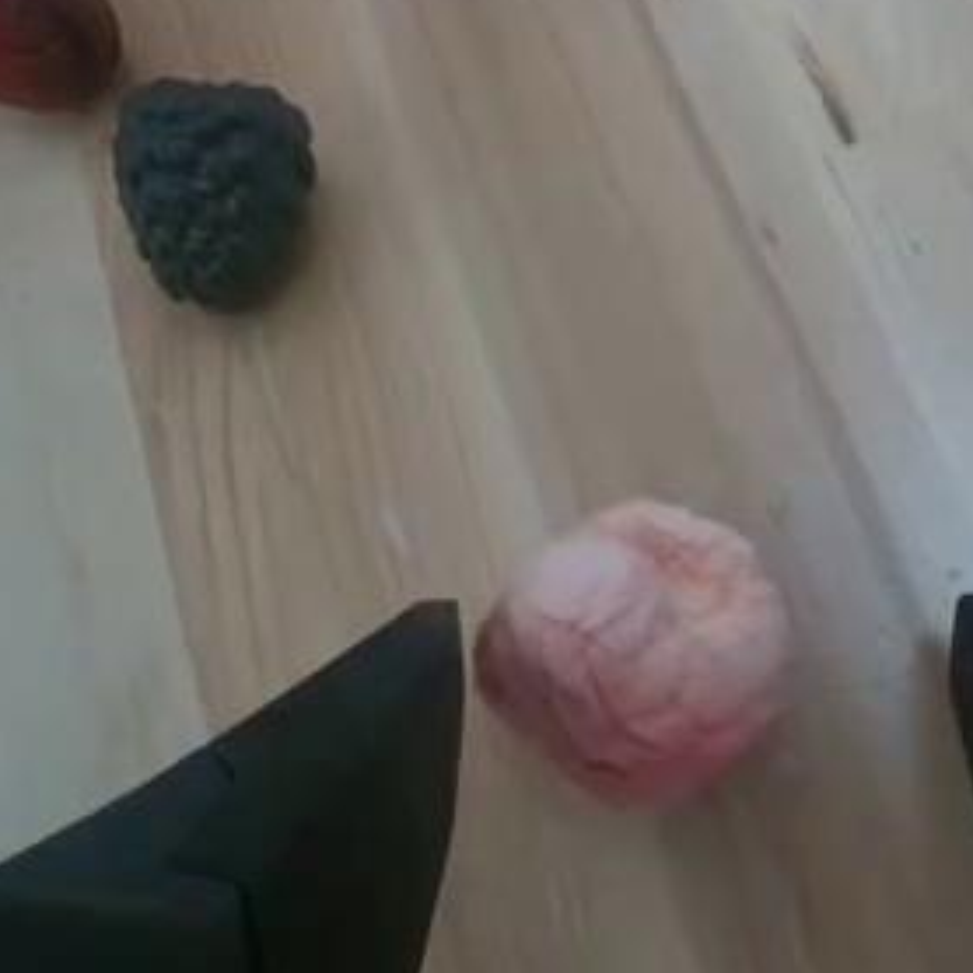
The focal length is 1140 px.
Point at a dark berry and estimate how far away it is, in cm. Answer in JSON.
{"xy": [211, 187], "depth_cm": 13.0}
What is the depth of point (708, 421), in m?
0.132
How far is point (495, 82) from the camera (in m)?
0.148
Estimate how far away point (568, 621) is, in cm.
10.4
